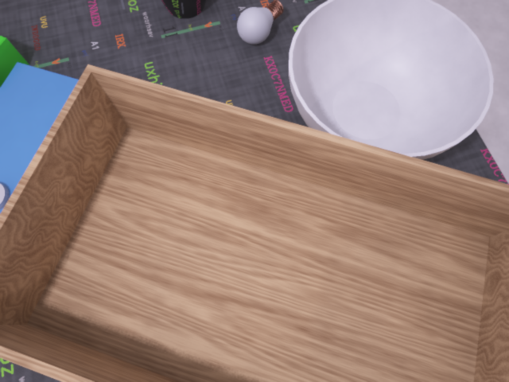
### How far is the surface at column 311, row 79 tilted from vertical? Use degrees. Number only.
41

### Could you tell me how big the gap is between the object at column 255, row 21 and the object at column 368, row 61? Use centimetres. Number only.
6

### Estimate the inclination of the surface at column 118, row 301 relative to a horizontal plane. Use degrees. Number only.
0

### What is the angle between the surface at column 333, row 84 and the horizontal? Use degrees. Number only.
16

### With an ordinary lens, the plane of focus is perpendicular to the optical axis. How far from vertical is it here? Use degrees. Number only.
70

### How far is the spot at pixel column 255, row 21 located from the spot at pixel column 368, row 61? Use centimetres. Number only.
13

